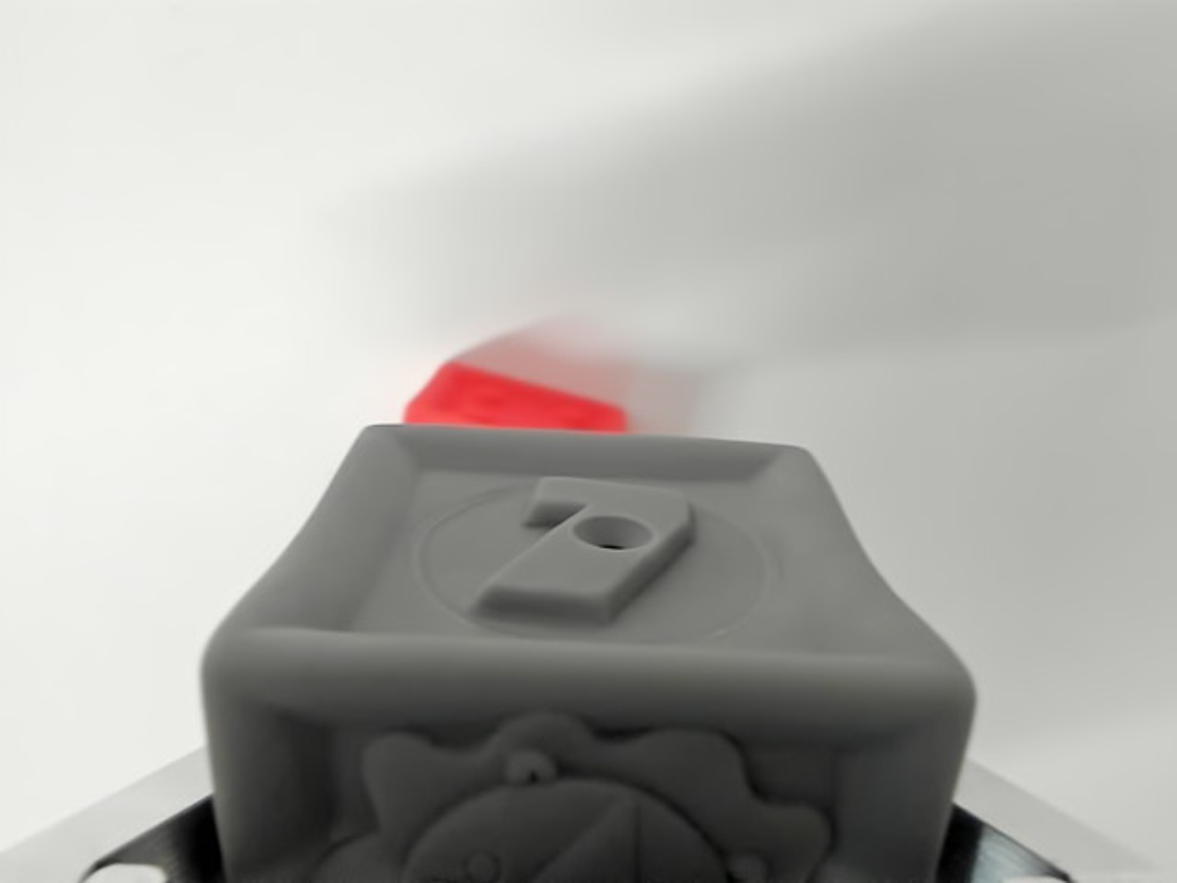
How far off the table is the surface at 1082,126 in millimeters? 0 millimeters
